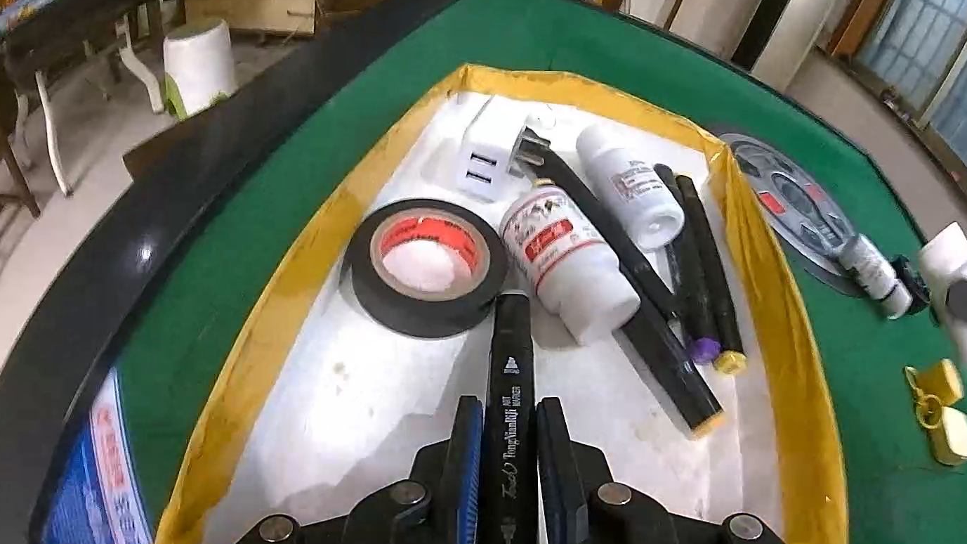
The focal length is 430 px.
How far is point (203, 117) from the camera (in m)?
0.201
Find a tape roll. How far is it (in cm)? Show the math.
Position in the image: (428, 263)
Opposite edges: (358, 227), (491, 305)
Size in pixels = √((491 - 358)² + (305 - 227)²) = 154 px
Real size ≈ 6.0 cm
Distance from the camera = focal length × real size / size in pixels = 430 × 6.0 / 154 = 16.8 cm
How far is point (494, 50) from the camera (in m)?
0.347
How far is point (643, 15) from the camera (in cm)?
180.1
